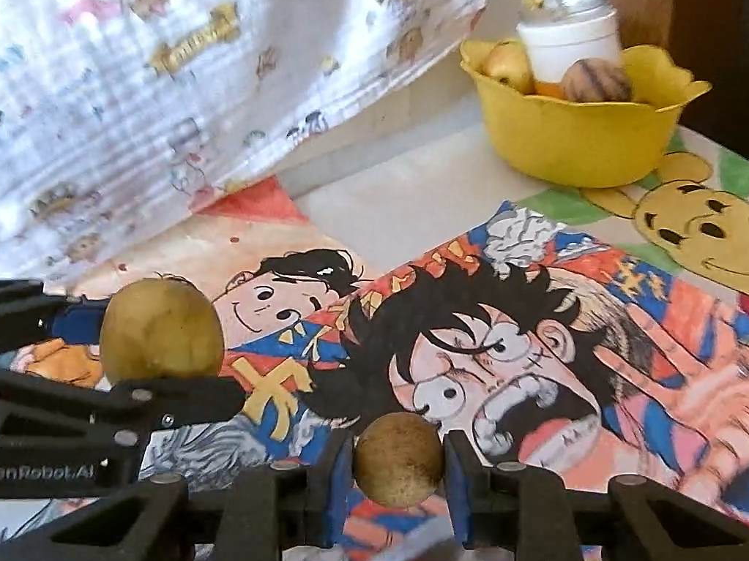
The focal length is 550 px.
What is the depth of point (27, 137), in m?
0.28
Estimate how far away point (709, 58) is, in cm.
53.4
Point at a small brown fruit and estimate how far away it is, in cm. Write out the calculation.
Location: (397, 462)
Edges: (398, 412), (398, 508)
Size in the image = 508 - 412 = 96 px
True size ≈ 2.5 cm
Depth = focal length × true size / size in the image = 550 × 2.5 / 96 = 14.3 cm
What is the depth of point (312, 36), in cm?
38.1
